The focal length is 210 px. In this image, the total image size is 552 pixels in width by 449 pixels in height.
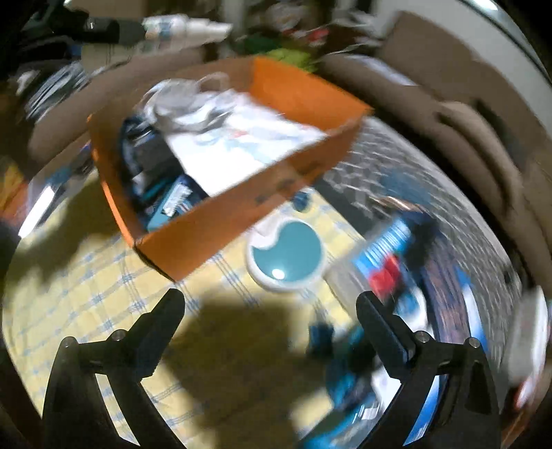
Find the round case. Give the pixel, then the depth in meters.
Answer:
(286,256), 0.196 meters

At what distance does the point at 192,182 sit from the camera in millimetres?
191

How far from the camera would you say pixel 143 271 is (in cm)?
18.3

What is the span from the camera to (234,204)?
155 millimetres

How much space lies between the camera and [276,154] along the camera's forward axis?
18.5 cm

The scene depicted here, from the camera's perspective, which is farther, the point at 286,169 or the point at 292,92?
the point at 292,92

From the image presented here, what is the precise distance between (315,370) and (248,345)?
2.59 inches

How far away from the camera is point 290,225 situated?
21.3 cm

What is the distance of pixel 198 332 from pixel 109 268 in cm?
11.9

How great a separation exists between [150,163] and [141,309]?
0.155 m

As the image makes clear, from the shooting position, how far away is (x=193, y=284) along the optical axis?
0.186 metres

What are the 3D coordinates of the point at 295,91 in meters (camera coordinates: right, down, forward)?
(0.038, -0.219, 0.285)

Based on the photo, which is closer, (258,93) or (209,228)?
(209,228)

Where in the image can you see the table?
(86, 276)

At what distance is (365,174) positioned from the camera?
0.294 metres

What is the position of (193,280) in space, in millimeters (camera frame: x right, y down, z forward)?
(-74, 48, 188)

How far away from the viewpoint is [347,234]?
235 millimetres

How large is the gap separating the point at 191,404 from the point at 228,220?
170 mm

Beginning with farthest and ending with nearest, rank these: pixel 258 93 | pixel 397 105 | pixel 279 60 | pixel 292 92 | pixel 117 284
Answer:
1. pixel 279 60
2. pixel 397 105
3. pixel 258 93
4. pixel 292 92
5. pixel 117 284
